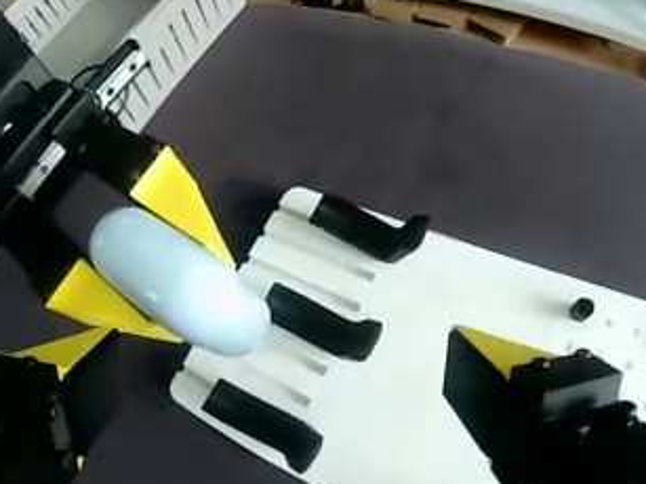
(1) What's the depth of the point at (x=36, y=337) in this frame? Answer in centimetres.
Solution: 29.1 cm
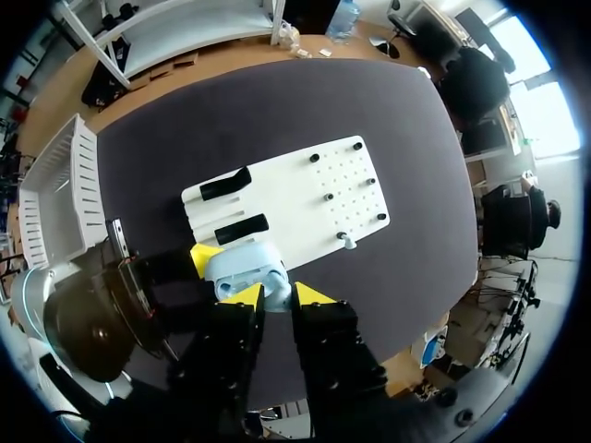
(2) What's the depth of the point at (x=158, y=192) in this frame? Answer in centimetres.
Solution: 25.2 cm
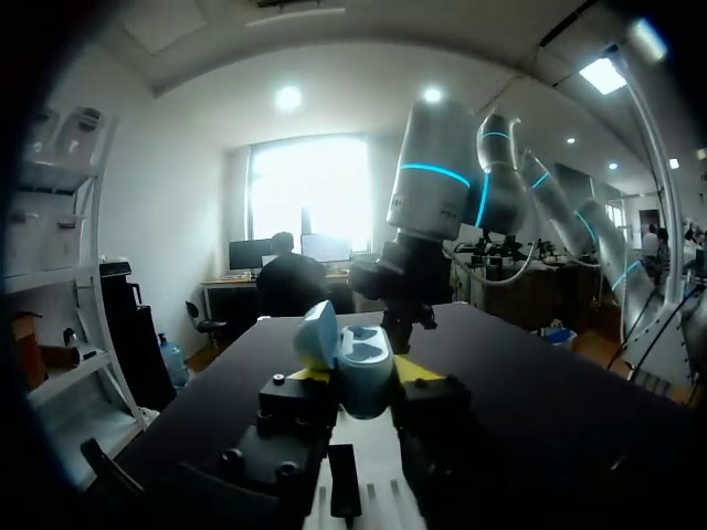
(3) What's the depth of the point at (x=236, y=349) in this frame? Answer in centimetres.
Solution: 44.2 cm
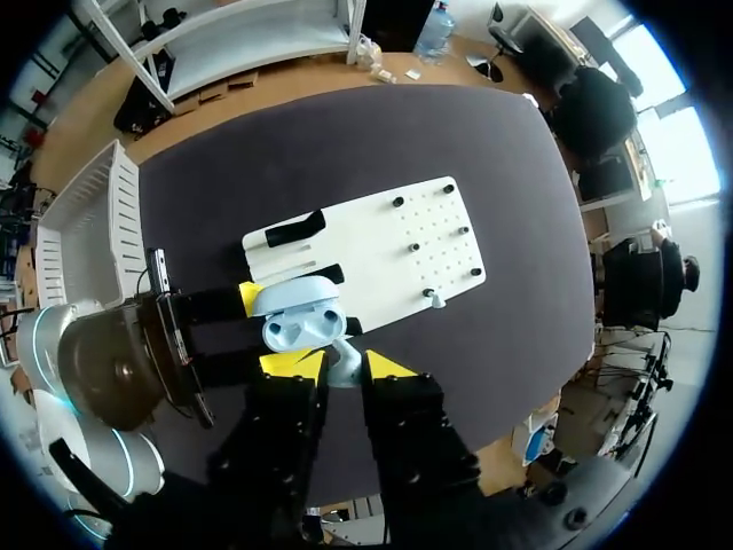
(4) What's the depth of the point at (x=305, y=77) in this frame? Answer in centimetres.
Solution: 104.4 cm
